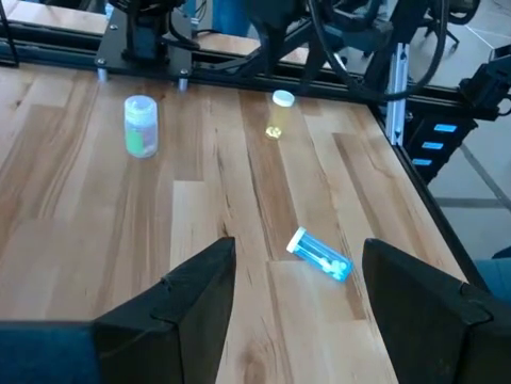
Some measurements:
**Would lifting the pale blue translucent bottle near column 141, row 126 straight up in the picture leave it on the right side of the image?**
no

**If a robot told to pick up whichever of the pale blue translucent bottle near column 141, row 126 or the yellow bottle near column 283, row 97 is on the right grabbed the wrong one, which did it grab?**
the pale blue translucent bottle

